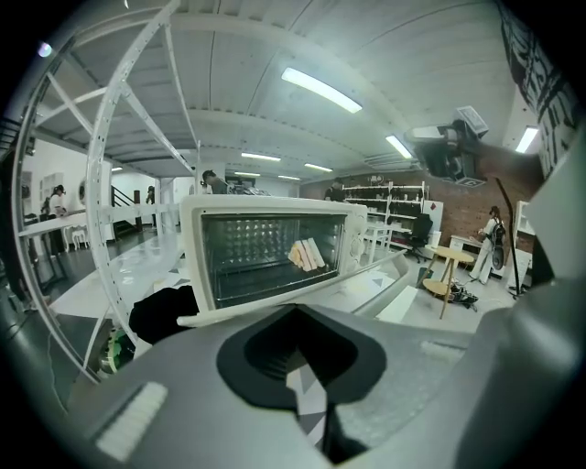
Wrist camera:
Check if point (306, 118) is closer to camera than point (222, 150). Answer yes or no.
Yes.
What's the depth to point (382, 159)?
363 cm.
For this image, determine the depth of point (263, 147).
395 cm.
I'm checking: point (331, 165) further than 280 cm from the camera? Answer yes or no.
Yes.
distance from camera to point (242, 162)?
465 cm.
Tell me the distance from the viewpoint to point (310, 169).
500 cm.
